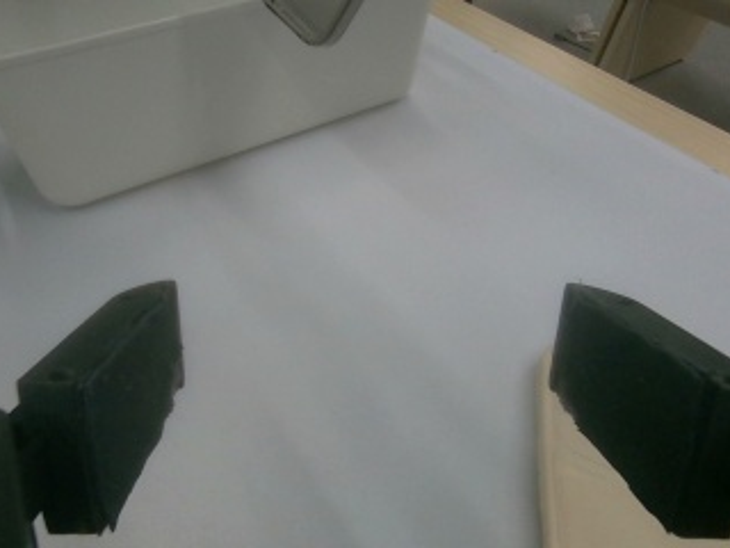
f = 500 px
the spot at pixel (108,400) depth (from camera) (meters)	0.066
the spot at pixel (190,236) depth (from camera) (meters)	0.267
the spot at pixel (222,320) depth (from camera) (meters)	0.233
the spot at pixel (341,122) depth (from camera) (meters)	0.350
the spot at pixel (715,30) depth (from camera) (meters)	2.162
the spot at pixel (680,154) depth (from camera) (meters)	0.358
